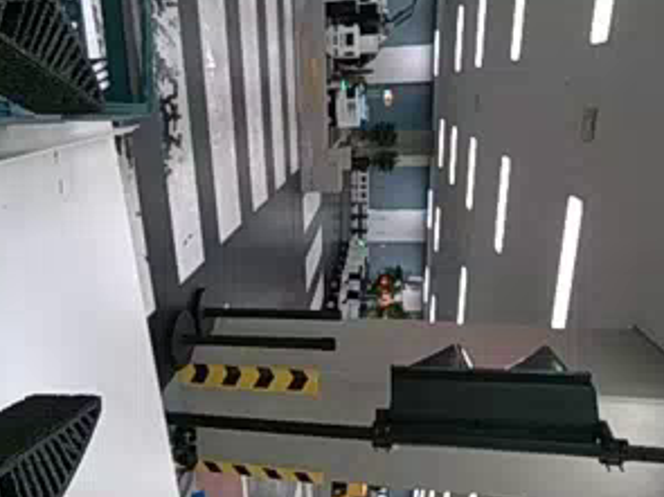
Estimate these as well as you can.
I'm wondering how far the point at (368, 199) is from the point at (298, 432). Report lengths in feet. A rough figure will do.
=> 44
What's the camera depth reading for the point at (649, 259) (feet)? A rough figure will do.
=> 10
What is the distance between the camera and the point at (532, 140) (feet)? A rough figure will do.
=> 18
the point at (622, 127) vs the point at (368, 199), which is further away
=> point at (368, 199)
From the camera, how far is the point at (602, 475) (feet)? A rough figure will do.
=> 9
